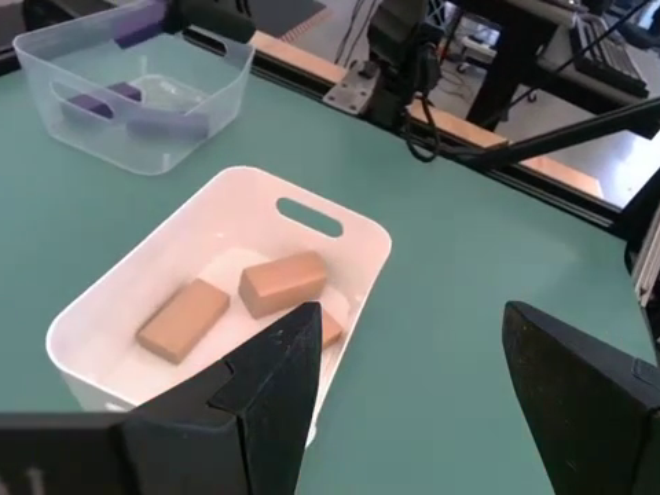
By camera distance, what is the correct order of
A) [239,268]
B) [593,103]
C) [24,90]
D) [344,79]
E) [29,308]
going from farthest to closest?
[593,103], [344,79], [24,90], [239,268], [29,308]

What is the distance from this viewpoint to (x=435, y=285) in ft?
1.39

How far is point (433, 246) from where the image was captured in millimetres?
461

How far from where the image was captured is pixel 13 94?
0.47m

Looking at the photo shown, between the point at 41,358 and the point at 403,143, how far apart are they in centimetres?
45.5

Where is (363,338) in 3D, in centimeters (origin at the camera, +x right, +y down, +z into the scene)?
(2.8, 7.4, 36.0)

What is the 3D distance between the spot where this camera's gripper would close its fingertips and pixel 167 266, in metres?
0.24

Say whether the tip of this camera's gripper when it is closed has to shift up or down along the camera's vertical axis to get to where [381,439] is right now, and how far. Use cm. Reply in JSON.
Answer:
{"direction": "down", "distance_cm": 11.3}

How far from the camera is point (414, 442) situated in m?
0.31

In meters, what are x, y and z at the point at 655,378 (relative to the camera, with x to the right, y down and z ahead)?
(0.049, 0.020, 0.062)

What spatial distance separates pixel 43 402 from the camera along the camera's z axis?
0.28 metres

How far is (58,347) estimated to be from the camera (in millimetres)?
228

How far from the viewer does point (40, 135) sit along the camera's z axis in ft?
1.44

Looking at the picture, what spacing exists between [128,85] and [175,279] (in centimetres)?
27.8

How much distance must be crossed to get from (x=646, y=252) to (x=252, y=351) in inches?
23.00

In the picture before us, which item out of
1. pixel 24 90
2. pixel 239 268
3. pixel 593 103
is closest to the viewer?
pixel 239 268

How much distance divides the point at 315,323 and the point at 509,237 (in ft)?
1.51

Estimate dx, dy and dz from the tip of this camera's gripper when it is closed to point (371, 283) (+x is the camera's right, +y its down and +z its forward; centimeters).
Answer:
(1.1, 0.6, 21.6)

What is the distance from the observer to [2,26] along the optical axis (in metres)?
2.12

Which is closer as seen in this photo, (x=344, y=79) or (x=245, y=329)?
(x=245, y=329)

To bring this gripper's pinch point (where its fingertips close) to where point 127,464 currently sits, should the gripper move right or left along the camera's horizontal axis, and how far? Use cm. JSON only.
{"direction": "left", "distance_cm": 3.7}

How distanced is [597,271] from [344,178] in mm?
320

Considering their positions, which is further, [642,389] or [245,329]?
[245,329]

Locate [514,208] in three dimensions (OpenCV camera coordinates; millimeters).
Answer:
(237, -50, 551)

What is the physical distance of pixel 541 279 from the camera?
46.5cm

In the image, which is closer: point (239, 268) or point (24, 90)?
point (239, 268)

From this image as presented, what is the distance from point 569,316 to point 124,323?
404 mm
